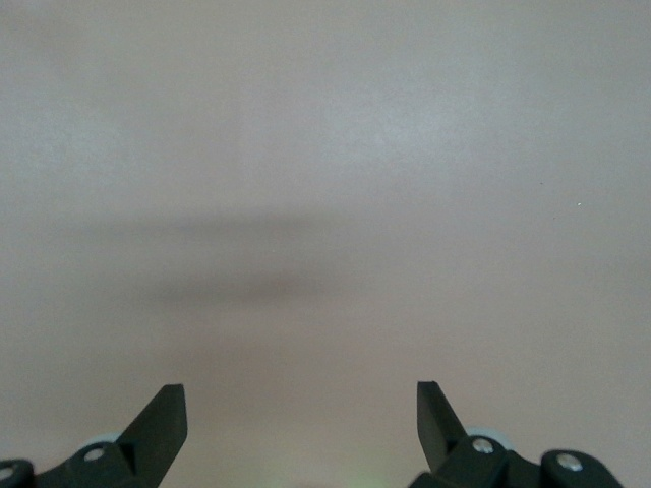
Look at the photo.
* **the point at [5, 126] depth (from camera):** 58 cm
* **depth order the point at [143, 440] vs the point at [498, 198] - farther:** The point at [498, 198]
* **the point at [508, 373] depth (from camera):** 65 cm
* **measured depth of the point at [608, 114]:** 56 cm
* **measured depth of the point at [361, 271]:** 62 cm
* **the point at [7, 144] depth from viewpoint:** 59 cm
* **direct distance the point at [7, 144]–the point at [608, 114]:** 89 cm
